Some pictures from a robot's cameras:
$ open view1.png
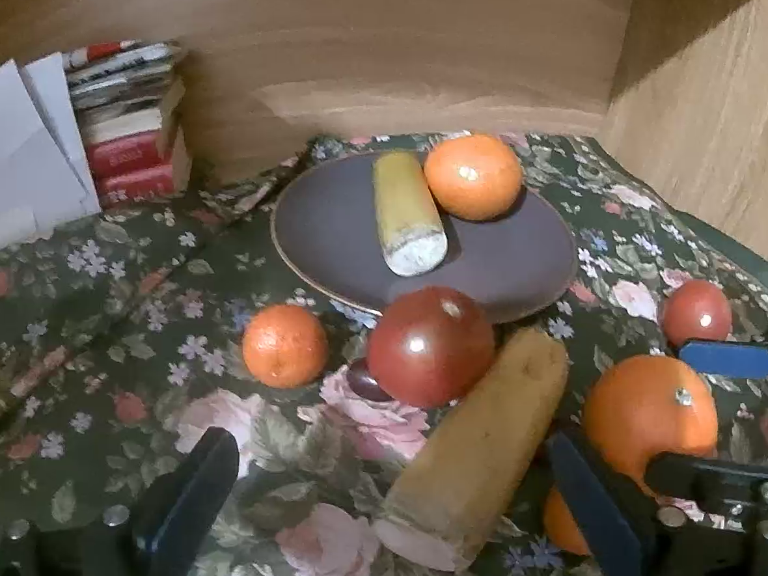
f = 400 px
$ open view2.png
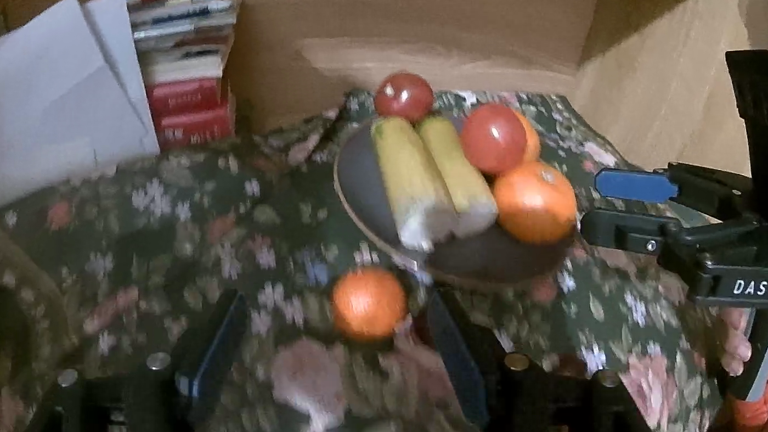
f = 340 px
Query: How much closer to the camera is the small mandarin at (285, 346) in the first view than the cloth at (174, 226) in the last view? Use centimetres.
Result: 4.8 cm
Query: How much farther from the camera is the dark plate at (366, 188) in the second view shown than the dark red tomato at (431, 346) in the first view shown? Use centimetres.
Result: 9.9 cm
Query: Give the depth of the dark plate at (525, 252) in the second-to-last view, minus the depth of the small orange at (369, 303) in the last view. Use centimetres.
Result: 9.9 cm
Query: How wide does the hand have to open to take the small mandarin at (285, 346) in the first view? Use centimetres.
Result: 3.7 cm
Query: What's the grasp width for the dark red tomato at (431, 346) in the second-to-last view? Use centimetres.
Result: 4.9 cm
